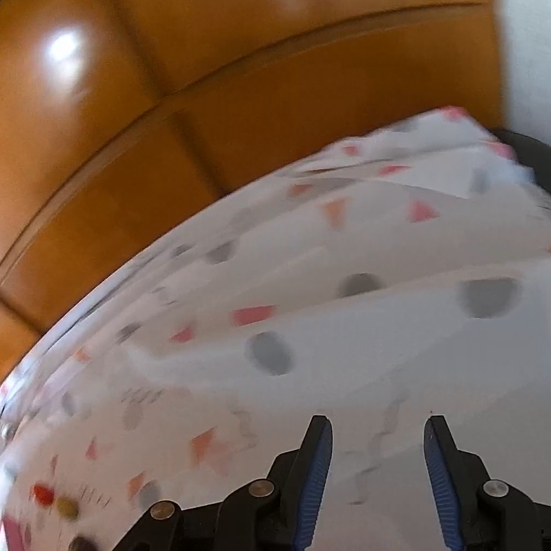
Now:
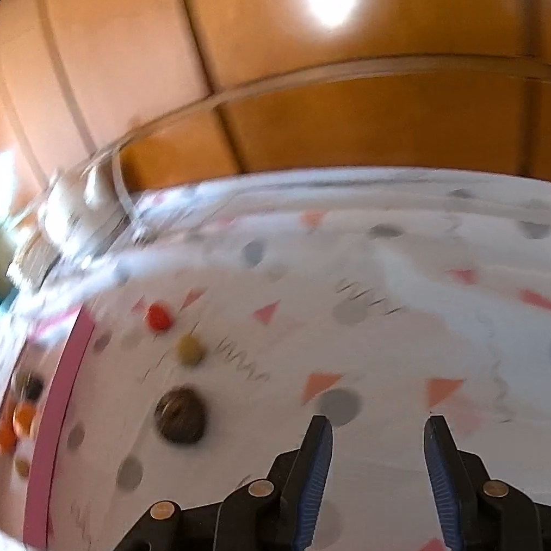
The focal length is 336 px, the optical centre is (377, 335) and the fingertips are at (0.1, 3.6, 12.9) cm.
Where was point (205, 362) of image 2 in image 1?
[79, 511]
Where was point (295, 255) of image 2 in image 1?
[89, 390]
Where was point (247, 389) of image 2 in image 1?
[105, 515]
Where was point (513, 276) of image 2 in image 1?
[224, 306]
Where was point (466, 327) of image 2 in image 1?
[198, 380]
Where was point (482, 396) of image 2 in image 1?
[229, 434]
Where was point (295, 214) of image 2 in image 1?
[72, 356]
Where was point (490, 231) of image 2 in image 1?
[191, 279]
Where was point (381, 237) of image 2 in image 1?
[126, 339]
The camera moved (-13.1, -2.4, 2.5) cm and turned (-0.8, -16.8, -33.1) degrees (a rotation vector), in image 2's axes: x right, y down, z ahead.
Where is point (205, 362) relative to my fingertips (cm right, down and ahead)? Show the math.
Same point in image 1: (79, 511)
Lens distortion: too large to triangulate
Depth: about 26.4 cm
Right of the camera: about -14.9 cm
Down from the camera: about 2.4 cm
From the fingertips = (right, down, depth) - fingertips = (-14.9, 2.4, 26.4) - (0.1, 3.6, 12.9) = (-15.0, -1.2, 13.5) cm
Would closing now pinch that exact spot? no
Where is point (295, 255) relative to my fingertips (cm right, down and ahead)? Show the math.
Same point in image 1: (89, 390)
Lens distortion: too large to triangulate
Depth: about 31.9 cm
Right of the camera: about -8.1 cm
Down from the camera: about -7.9 cm
From the fingertips = (right, down, depth) - fingertips = (-8.1, -7.9, 31.9) - (0.1, 3.6, 12.9) = (-8.2, -11.5, 19.0) cm
Would closing now pinch that exact spot? no
